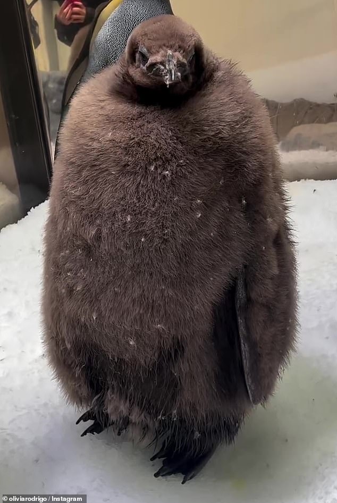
(1) distance from camera to the penguin chick?
Solution: about 1.43 metres
(2) distance from camera to the spot at 203,377?
Solution: about 1.53 metres
(3) distance from camera to the spot at 256,136?
Solution: about 1.47 metres
